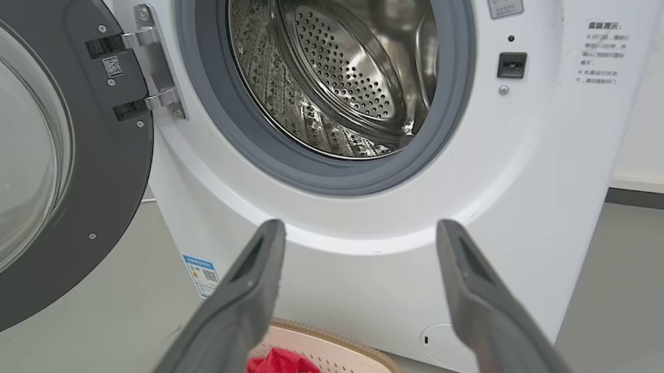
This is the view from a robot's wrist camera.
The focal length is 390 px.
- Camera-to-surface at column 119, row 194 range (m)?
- 0.495 meters.
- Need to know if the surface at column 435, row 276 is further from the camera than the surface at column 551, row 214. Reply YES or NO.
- YES.
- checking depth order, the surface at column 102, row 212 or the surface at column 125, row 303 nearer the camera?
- The surface at column 102, row 212.
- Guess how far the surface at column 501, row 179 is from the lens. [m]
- 0.384 meters.
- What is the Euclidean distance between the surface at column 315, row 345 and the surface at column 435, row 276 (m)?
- 0.193 meters.
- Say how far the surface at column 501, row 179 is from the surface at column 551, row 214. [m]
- 0.059 meters.
